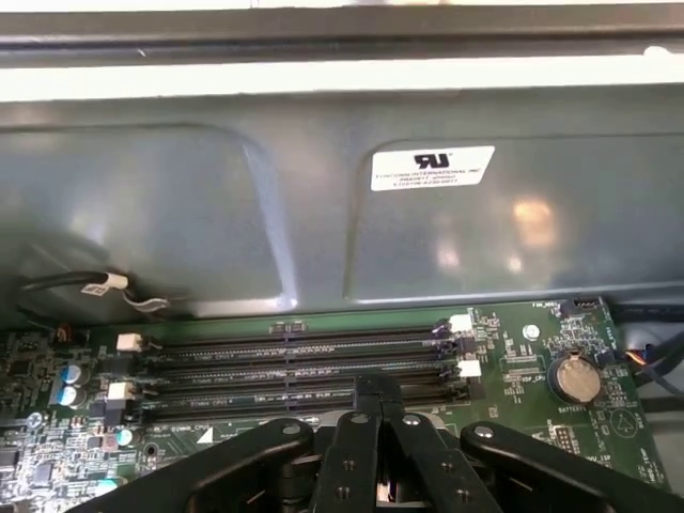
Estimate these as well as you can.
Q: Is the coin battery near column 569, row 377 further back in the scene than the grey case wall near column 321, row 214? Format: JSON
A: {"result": true}
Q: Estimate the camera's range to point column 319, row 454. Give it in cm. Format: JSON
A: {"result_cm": 10.8}
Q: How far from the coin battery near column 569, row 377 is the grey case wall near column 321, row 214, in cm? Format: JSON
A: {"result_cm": 14.5}
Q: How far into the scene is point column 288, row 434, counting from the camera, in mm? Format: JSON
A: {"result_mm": 104}
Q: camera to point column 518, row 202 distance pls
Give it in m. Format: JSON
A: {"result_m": 0.128}
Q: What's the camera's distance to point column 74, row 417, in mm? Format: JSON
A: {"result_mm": 182}
